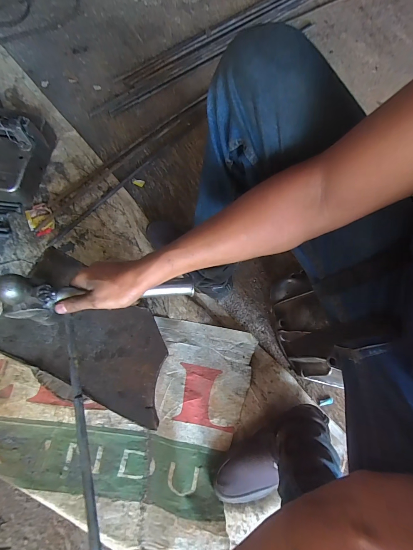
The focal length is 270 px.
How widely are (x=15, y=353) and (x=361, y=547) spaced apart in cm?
48.3

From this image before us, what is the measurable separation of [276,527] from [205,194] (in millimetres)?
449

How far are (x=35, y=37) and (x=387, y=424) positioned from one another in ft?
4.82

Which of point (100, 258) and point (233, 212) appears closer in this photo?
point (233, 212)

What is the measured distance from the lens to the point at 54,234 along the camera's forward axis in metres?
0.73

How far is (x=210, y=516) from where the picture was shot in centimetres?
51.9

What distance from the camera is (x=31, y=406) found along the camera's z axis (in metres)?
0.59

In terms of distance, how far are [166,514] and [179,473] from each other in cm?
7.7

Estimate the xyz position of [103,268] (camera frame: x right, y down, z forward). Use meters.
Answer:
(-0.138, -0.009, 0.360)

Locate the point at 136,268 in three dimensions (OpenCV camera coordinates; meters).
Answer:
(-0.088, -0.008, 0.340)

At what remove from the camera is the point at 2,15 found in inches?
39.22

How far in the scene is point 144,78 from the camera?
0.91 meters

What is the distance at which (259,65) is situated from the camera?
266mm

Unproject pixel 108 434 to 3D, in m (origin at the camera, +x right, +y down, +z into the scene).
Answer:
(-0.212, 0.345, 0.583)

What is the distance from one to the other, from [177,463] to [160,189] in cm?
68.3

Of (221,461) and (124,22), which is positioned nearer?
(221,461)

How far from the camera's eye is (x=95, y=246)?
2.372 feet

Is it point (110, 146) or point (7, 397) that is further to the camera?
point (110, 146)

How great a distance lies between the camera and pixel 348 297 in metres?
0.34

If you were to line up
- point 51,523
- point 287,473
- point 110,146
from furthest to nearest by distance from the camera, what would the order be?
point 110,146, point 51,523, point 287,473

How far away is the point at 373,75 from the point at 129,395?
4.201 ft

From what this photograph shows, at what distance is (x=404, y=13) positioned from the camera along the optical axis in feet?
3.52

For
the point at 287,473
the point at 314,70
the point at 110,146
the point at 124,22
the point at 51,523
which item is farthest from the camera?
the point at 124,22
